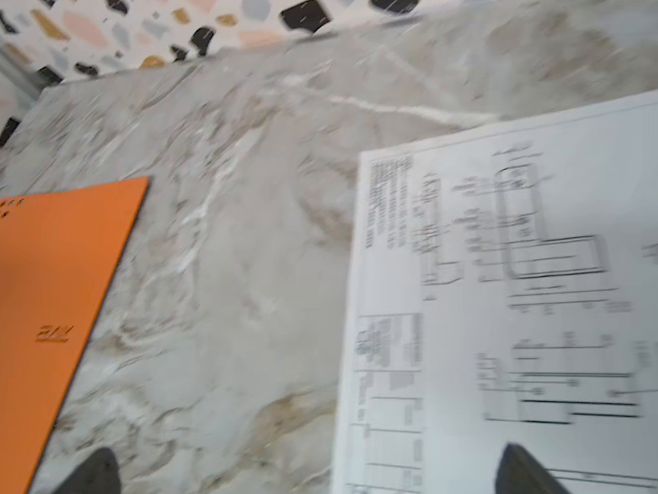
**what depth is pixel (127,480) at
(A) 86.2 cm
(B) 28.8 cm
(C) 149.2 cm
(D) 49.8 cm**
(B) 28.8 cm

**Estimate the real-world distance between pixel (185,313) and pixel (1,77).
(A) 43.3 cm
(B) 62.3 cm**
(B) 62.3 cm

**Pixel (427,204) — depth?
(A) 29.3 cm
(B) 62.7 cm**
(A) 29.3 cm

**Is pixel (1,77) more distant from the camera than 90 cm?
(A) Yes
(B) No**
(B) No

